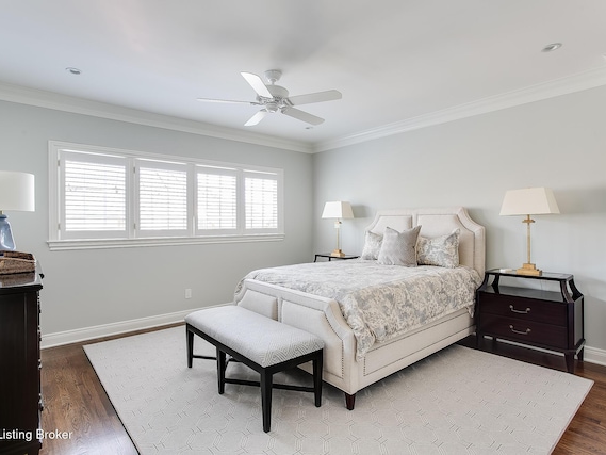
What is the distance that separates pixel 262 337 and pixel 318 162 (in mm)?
4105

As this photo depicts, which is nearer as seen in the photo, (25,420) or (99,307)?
(25,420)

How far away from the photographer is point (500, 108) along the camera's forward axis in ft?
12.4

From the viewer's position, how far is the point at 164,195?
4.32 meters

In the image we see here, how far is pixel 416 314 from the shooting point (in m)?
2.84

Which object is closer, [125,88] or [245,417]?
[245,417]

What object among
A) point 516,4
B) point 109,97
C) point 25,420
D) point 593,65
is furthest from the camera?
point 109,97

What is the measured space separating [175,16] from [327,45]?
108 cm

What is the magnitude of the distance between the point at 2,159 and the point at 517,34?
4.57 metres

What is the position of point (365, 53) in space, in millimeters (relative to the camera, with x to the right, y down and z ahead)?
(495, -1375, 2718)

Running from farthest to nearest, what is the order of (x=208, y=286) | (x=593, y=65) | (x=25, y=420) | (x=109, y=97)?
(x=208, y=286), (x=109, y=97), (x=593, y=65), (x=25, y=420)

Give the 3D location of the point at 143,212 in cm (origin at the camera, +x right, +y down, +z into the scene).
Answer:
(-196, -18, 414)

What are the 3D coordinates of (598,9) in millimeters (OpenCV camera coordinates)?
(1859, -1378, 2206)

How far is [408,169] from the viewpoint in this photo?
462 cm

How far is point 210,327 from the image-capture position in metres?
2.60

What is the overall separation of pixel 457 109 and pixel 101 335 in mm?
4845

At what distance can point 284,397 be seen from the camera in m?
2.50

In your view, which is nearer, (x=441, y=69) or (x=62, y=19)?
(x=62, y=19)

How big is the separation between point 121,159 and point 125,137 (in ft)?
0.85

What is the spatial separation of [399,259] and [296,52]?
2350 millimetres

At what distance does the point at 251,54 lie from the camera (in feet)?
8.84

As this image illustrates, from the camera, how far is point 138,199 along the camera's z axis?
4.10 meters

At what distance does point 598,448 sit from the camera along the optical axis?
1986mm
